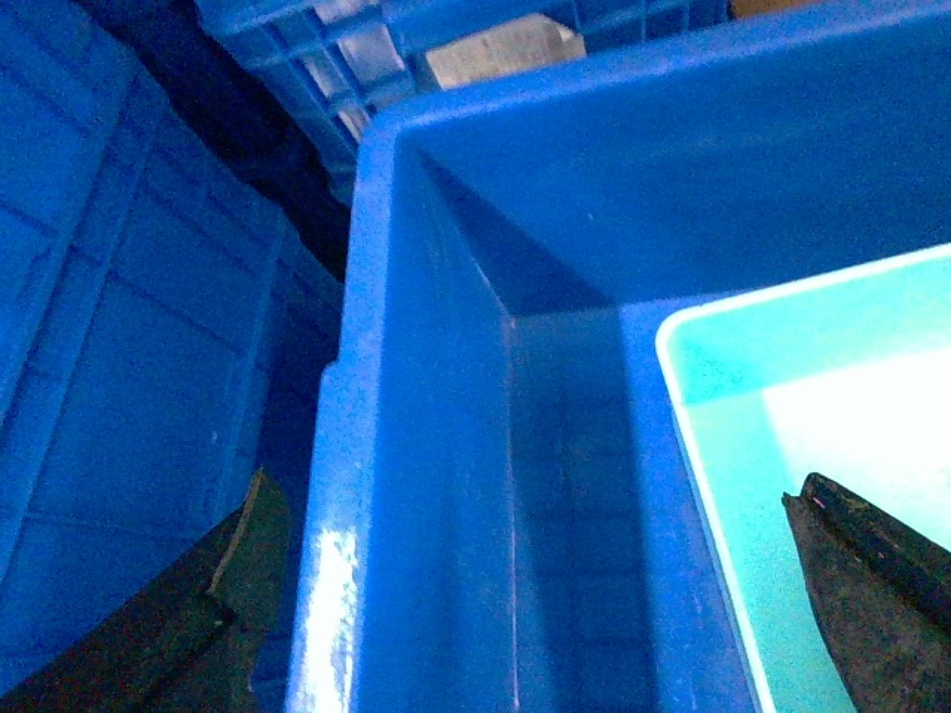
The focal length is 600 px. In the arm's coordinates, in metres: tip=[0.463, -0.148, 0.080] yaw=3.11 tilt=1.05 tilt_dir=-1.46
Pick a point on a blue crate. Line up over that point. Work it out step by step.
Blue crate: pixel (338, 60)
Where the gripper would land: (633, 629)
Offset right in the image ≈ -0.128 m
Offset up in the image ≈ 0.317 m
Image right, in the arm's axes = (cos(yaw), sin(yaw)) = (cos(3.11), sin(3.11)) = (-1.000, 0.032)
Image up, in the arm's axes = (-sin(yaw), cos(yaw)) = (-0.032, -1.000)
Move = offset right * image right + offset up * image up = -0.128 * (-1.000, 0.032) + 0.317 * (-0.032, -1.000) = (0.118, -0.321) m
Target = tip + move = (0.463, -0.148) + (0.118, -0.321) = (0.581, -0.469) m
Length of the move = sqrt(0.118^2 + (-0.321)^2) = 0.342 m
Lined up before the move (within 0.02 m)? 0.342 >= 0.02, so no
